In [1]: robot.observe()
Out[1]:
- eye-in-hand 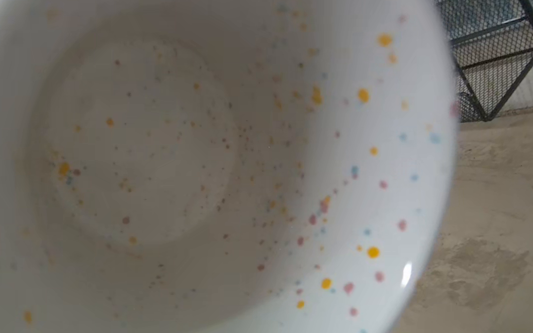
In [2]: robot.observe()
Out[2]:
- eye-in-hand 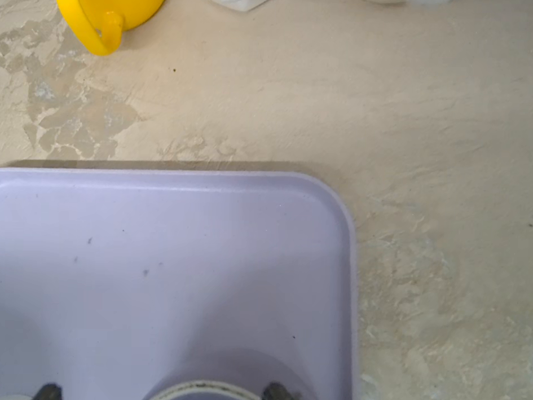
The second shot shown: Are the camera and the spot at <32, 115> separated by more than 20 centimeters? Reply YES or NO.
YES.
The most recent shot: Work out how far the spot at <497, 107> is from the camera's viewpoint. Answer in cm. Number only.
25.0
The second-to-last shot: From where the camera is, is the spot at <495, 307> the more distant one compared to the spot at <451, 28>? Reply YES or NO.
NO.
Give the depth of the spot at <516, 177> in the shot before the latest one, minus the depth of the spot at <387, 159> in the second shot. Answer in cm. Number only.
25.4
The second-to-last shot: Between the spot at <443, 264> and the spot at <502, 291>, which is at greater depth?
spot at <443, 264>
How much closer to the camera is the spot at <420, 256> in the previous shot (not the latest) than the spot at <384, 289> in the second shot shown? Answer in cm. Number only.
15.4
